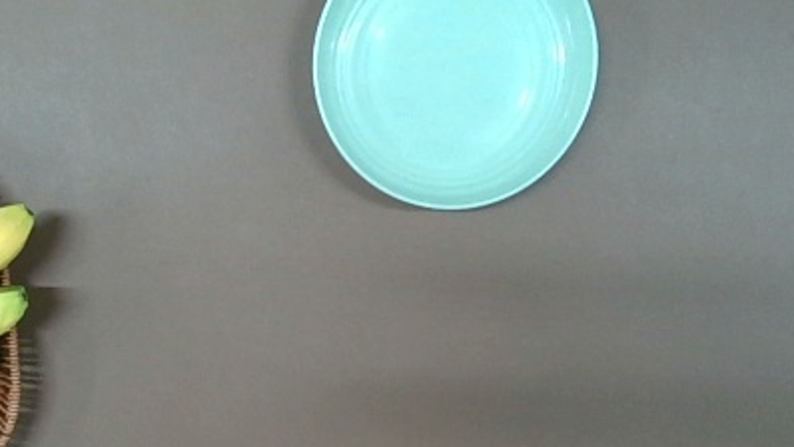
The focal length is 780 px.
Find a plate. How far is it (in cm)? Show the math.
Location: (455, 54)
Endpoints: (314, 60), (597, 60)
Size in pixels = 597 − 314 = 283 px
Physical size ≈ 19.8 cm
Depth = focal length × physical size / size in pixels = 780 × 19.8 / 283 = 54.6 cm
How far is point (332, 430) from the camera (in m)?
0.616
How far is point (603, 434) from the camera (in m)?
0.613
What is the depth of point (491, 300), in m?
0.594
